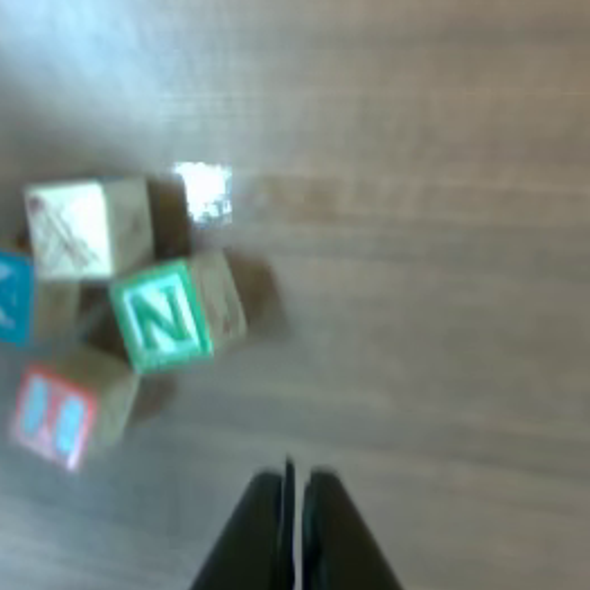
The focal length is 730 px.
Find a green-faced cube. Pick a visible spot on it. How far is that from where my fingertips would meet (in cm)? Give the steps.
Where the fingertips would meet: pixel (295, 504), depth ≈ 9.5 cm
Green-faced cube: pixel (176, 305), depth ≈ 22.4 cm
Ahead = object depth − fingertip depth = 22.4 − 9.5 = 12.9 cm
Right of the fingertips ≈ -3.7 cm
Down from the fingertips ≈ -1.4 cm
Total distance = √(ahead² + right² + down²) = √(12.9² + (-3.7)² + (-1.4)²) = 13.5 cm
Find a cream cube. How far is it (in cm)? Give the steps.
Pixel: (91, 228)
Edges: (30, 234), (151, 225)
Size in pixels = √((151 − 30)² + (234 − 225)²) = 121 px
Real size ≈ 3.9 cm
Distance = focal length × real size / size in pixels = 730 × 3.9 / 121 = 23.5 cm
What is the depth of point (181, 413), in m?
0.262
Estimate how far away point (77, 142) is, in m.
0.262
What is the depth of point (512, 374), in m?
0.225
